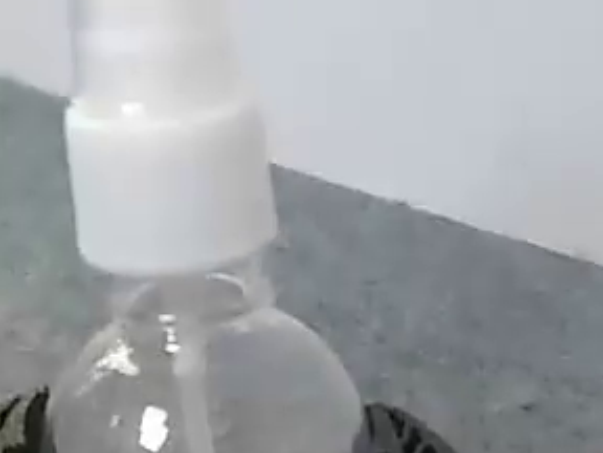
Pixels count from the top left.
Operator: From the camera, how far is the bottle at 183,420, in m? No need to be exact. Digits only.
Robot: 0.11
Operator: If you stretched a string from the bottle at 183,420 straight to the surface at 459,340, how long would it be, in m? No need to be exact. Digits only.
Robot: 0.41
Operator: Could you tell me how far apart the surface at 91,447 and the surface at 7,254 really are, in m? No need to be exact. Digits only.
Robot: 0.43
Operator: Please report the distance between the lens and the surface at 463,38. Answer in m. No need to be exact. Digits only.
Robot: 0.56
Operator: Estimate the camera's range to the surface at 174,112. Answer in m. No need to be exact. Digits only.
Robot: 0.11
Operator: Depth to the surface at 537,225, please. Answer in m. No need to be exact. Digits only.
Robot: 0.60
